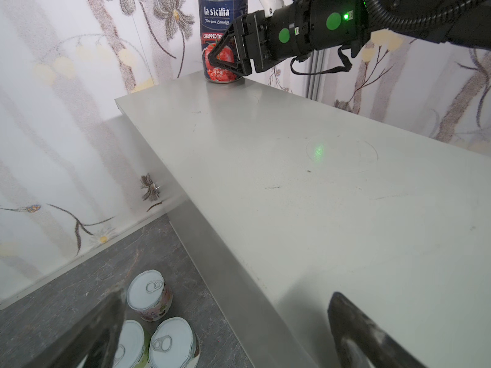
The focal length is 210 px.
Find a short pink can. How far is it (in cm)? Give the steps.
Location: (150, 297)
Opposite edges: (134, 279), (166, 311)
Size in pixels = √((166 - 134)² + (311 - 279)²) = 45 px
True size ≈ 9.3 cm
Distance from the camera = focal length × true size / size in pixels = 210 × 9.3 / 45 = 43.4 cm
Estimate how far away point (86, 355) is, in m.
0.07
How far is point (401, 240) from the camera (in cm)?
12.3
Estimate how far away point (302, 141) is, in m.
0.21
